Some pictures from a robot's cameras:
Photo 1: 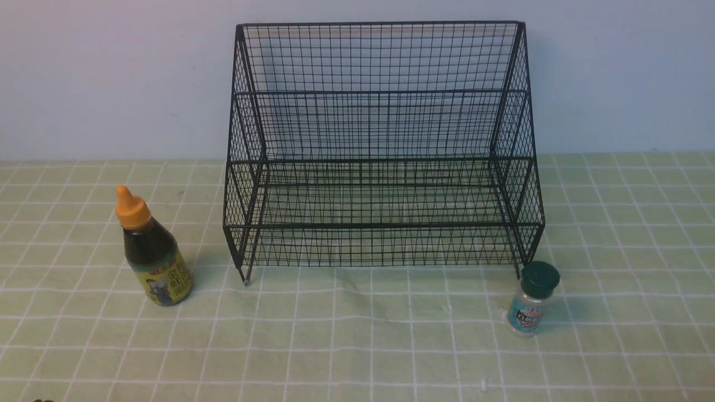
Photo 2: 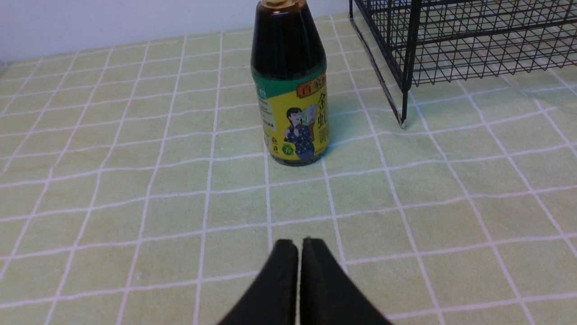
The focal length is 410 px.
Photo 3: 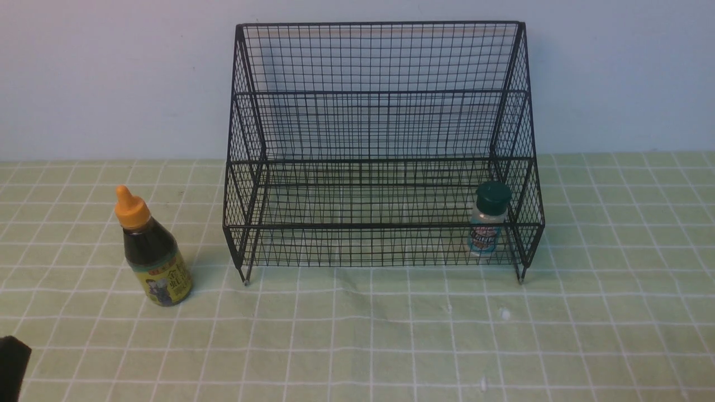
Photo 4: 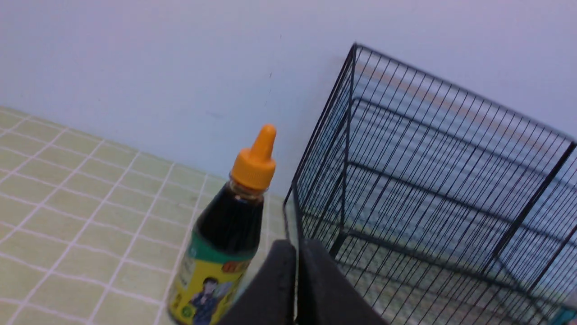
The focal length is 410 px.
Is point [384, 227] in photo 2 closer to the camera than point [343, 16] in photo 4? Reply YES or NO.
YES
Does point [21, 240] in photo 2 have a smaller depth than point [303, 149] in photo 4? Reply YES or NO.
YES
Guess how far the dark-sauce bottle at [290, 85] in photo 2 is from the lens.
Approx. 28.3 cm
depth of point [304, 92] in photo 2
Approx. 28.8 cm
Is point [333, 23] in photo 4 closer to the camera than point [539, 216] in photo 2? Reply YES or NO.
NO
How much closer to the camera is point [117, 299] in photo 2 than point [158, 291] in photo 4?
10.3 cm
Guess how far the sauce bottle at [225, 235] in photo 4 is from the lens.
Approx. 30.9 cm
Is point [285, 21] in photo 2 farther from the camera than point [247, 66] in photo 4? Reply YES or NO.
NO
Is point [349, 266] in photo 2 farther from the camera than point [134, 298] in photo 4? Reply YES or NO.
NO
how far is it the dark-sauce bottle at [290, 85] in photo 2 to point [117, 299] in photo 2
Approx. 18.1 cm
